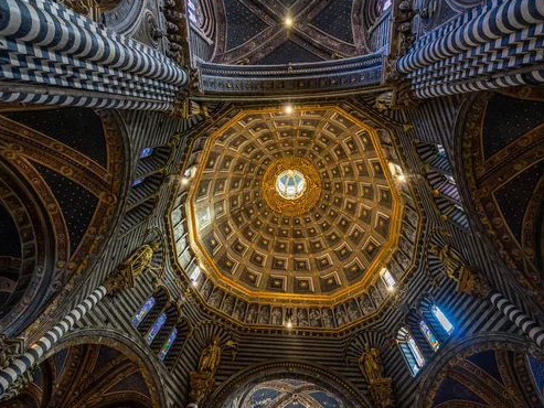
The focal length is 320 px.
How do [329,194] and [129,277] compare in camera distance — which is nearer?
[129,277]

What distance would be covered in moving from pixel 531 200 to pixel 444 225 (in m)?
3.96

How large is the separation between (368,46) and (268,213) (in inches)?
569

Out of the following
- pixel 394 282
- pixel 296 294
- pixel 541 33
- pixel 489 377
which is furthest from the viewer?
pixel 296 294

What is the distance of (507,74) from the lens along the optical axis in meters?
7.71

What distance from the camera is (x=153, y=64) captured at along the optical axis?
1079cm

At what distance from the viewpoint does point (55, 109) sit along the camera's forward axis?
1134 centimetres

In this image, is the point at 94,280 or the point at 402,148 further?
the point at 402,148

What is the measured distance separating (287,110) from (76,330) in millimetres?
14548

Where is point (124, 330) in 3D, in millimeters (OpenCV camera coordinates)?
(-6812, 5839, 14756)

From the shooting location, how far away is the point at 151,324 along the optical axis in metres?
16.7

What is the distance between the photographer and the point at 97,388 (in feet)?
51.0

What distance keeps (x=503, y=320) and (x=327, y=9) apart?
21.5 m

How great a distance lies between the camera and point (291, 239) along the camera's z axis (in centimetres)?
2688

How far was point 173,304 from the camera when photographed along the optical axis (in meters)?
18.3

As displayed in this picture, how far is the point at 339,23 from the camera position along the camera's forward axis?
863 inches

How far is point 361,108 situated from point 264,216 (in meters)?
13.5

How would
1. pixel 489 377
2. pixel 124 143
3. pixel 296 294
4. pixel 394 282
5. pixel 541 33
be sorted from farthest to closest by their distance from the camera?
pixel 296 294 → pixel 394 282 → pixel 489 377 → pixel 124 143 → pixel 541 33

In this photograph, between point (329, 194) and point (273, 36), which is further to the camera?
point (329, 194)

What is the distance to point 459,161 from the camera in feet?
39.3

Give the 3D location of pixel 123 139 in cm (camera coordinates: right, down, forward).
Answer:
(-566, -245, 1225)

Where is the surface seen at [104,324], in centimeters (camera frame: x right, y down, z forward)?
(-716, 517, 1369)

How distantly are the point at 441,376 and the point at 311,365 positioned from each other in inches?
275
